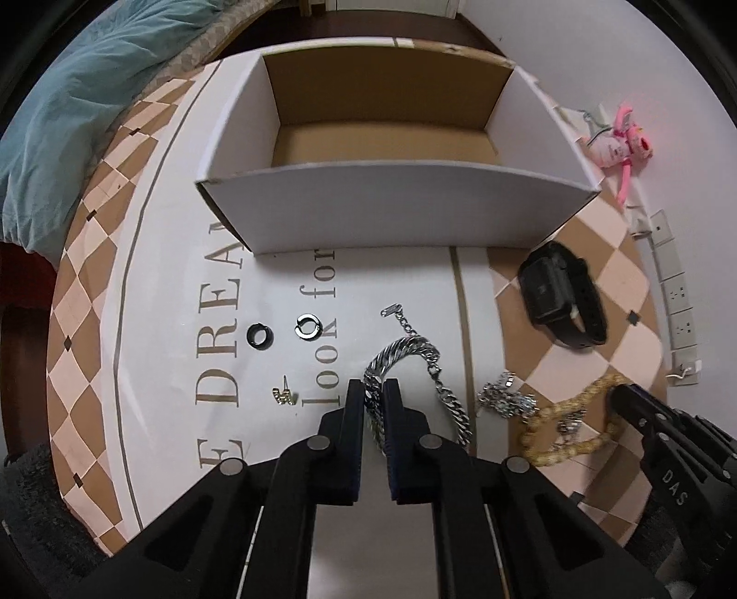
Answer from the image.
### Estimate depth: the spot at column 397, row 168. Tell me briefly.
Depth: 9.1 cm.

### Depth to the spot at column 209, row 327, please. Tell me briefly.
That's 14.3 cm.

### Depth of the spot at column 260, row 215 from the viewer? Tell me briefly.
Roughly 11.4 cm.

### i need the depth for the spot at column 495, row 460
Tell me briefly.
That's 13.3 cm.

### At what distance from the camera does the spot at column 428, row 355 appear? Tell me briefly.
That's 14.5 cm.

### I'd like the distance from the camera to the spot at column 204, row 378. Tell me briefly.
About 13.6 cm from the camera.

### Distance of the spot at column 429, row 406 from the lens? Tell me briefly.
Around 13.9 cm.

